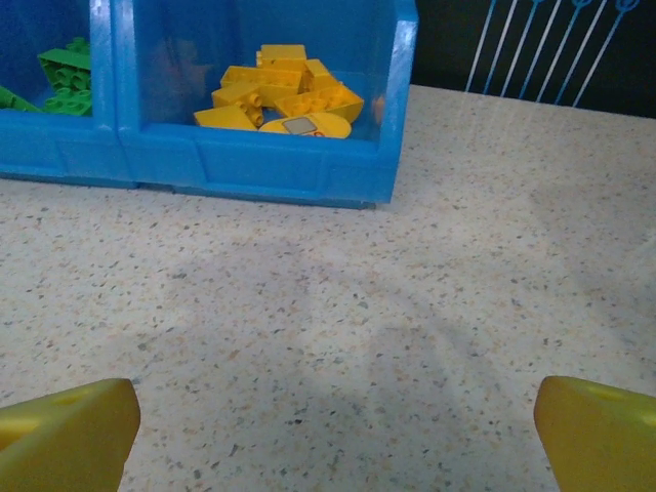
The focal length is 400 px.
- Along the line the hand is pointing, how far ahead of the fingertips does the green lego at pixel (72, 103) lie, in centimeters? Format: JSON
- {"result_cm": 23.8}
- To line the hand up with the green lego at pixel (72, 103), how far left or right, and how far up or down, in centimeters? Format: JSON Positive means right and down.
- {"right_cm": -19.0, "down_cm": -4.0}
